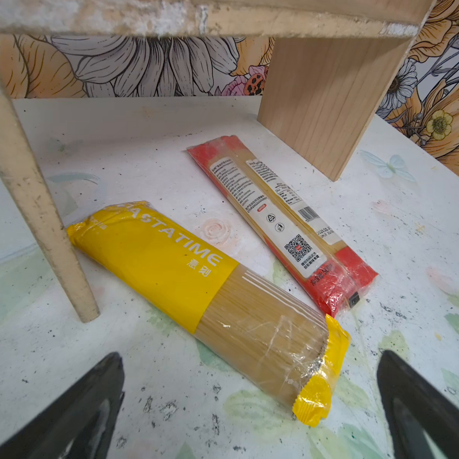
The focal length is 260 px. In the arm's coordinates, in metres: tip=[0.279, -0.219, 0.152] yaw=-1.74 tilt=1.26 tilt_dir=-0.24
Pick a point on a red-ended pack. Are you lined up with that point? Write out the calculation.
Red-ended pack: at (287, 222)
Where the gripper would land if it went straight down: (209, 435)
Gap right in the picture ≈ 0.070 m
Gap up in the picture ≈ 0.188 m
Picture right, in the arm's axes = (cos(yaw), sin(yaw)) = (cos(-1.74), sin(-1.74)) = (-0.168, -0.986)
Picture up, in the arm's axes = (-sin(yaw), cos(yaw)) = (0.986, -0.168)
Move = gap right × picture right + gap up × picture up = 0.070 × (-0.168, -0.986) + 0.188 × (0.986, -0.168) = (0.174, -0.101) m
New position = tip + move = (0.279, -0.219) + (0.174, -0.101) = (0.453, -0.320) m
Length of the move = √(0.174² + (-0.101)²) = 0.201 m
Lined up (within 0.02 m)? 0.201 ≥ 0.02, so no
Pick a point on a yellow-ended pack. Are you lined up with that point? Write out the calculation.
Yellow-ended pack: at (196, 286)
Where the gripper would land if it went straight down: (209, 435)
Gap right in the picture ≈ -0.025 m
Gap up in the picture ≈ 0.093 m
Picture right, in the arm's axes = (cos(yaw), sin(yaw)) = (cos(-1.74), sin(-1.74)) = (-0.168, -0.986)
Picture up, in the arm's axes = (-sin(yaw), cos(yaw)) = (0.986, -0.168)
Move = gap right × picture right + gap up × picture up = -0.025 × (-0.168, -0.986) + 0.093 × (0.986, -0.168) = (0.096, 0.009) m
New position = tip + move = (0.279, -0.219) + (0.096, 0.009) = (0.375, -0.210) m
Length of the move = √(0.096² + 0.009²) = 0.096 m
Lined up (within 0.02 m)? 0.096 ≥ 0.02, so no
